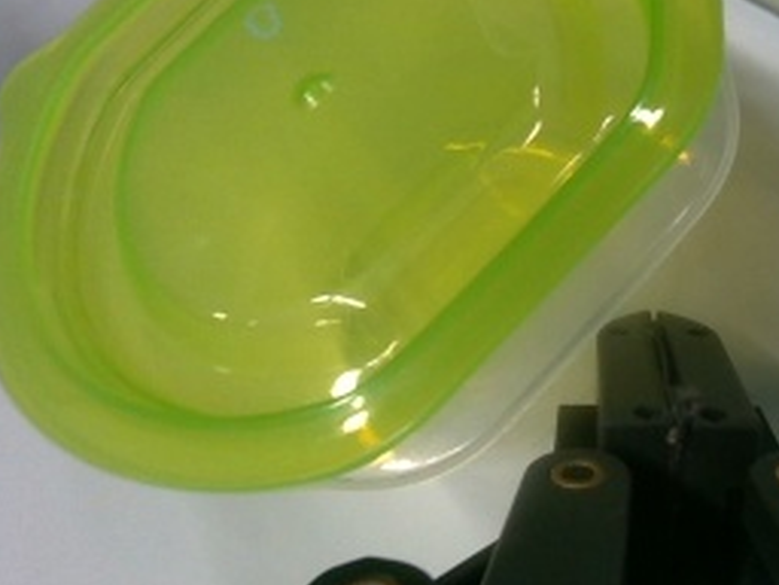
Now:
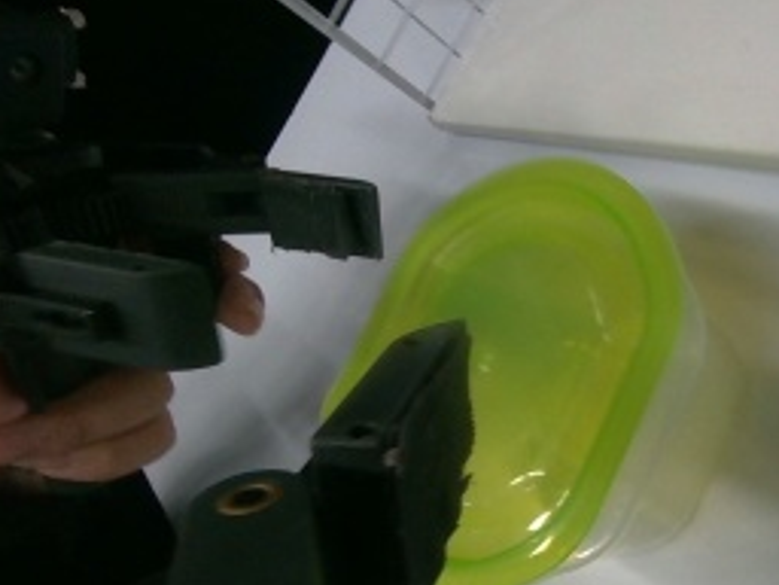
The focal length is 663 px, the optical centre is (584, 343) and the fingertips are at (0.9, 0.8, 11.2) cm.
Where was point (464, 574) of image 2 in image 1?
[181, 436]
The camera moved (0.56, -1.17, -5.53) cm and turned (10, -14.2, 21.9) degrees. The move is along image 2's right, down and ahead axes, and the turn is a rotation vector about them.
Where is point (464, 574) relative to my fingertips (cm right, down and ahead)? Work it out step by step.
Match in image 1: (181, 436)
Lens distortion: small
With the camera's turn undone = (181, 436) rotated by (-10, 14.2, -21.9) degrees = (441, 650)
Shift in y = 650 - 574 = 76 px
Pixels from centre = 650 - 343 = 307 px
Depth = (focal length * move down - pixels from centre * move ahead) / shift = (663 * (-1.17) - 307 * (-5.53)) / 76 = (-775.71 - (-1697.71)) / 76 = 922 / 76 = 12.1 cm
Right of the camera = (x - centre x) * depth / focal length = (464 - 584) * 12.1 / 663 = -2.2 cm
Down from the camera = (y - centre y) * depth / focal length = (574 - 343) * 12.1 / 663 = 4.2 cm
From the fingertips = (right, down, depth) - fingertips = (-2.2, 4.2, 12.1) - (0.9, 0.8, 11.2) = (-3.1, 3.4, 0.9) cm
Is that point where the fingertips would close? no
